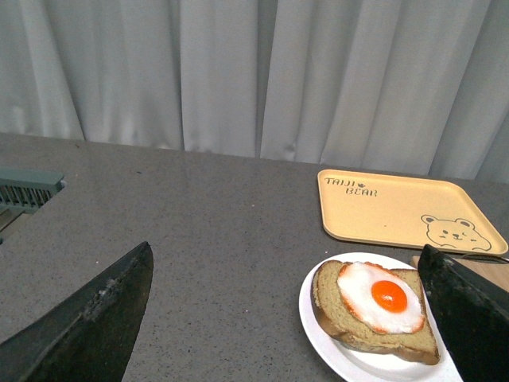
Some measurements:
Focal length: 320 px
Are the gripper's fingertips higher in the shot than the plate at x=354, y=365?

Yes.

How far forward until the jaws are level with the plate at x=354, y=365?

Roughly 4.6 inches ahead of the tips.

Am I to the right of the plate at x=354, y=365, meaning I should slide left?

No

